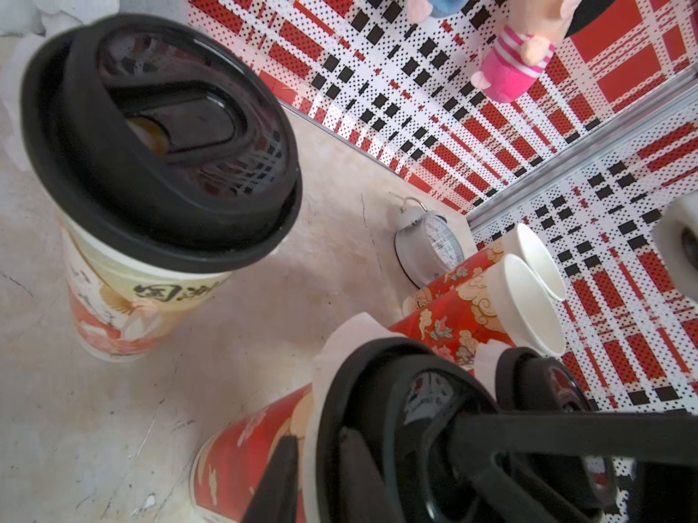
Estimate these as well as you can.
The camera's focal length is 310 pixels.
### A crop window is centered on the black lid located at (420, 396). To re-center it on the red cup located at (239, 459), which way should it slide, right or left? Answer in JSON.
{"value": "left"}

### If you cut the photo vertically between the red cup located at (239, 459) and the black lid located at (420, 396), would the black lid located at (420, 396) be on the left-hand piece? Answer in JSON.
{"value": "no"}

